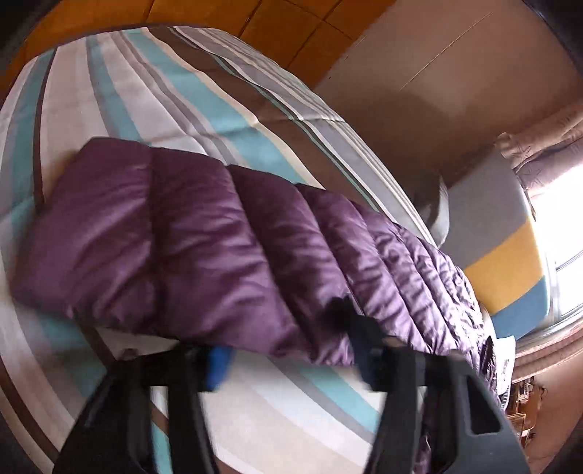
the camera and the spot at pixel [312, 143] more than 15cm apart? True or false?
true
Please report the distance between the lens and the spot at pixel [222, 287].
Around 9.8cm.
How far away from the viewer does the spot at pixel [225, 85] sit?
That's 23.5cm.
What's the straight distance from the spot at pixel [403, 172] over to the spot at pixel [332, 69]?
The distance is about 78.6cm.
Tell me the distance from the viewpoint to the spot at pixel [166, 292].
I'd say 8.9cm.
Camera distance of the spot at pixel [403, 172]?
The depth is 111.8cm.
